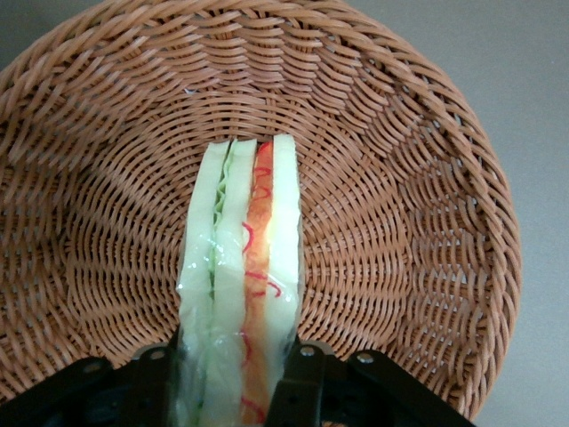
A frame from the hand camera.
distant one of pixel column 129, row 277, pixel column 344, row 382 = Pixel column 129, row 277.
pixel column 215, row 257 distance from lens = 13.1 centimeters.
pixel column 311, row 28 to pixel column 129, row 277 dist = 17.3 centimeters.
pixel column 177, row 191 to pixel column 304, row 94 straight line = 9.3 centimeters.
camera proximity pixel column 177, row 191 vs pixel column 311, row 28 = Pixel column 311, row 28.
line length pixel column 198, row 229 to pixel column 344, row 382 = 7.7 centimeters.
